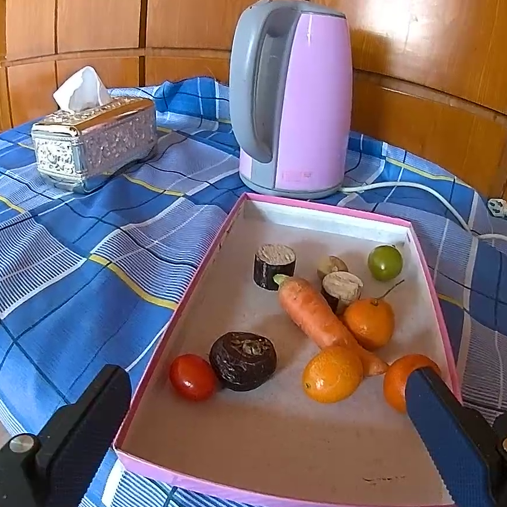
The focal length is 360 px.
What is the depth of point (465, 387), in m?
0.232
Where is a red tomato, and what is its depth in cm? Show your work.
Location: (193, 376)
Opposite edges: (179, 355), (205, 399)
Size in pixels = √((205 − 179)² + (399 − 355)²) = 51 px
Actual size ≈ 3.0 cm
Distance = focal length × actual size ÷ size in pixels = 360 × 3.0 ÷ 51 = 21.2 cm
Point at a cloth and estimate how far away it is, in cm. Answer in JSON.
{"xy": [43, 283], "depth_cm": 28.0}
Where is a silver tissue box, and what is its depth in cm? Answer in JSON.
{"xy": [82, 149], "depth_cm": 40.0}
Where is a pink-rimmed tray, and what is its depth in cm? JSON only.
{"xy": [271, 448], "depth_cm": 18.9}
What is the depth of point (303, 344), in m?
0.255
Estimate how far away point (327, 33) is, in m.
0.333
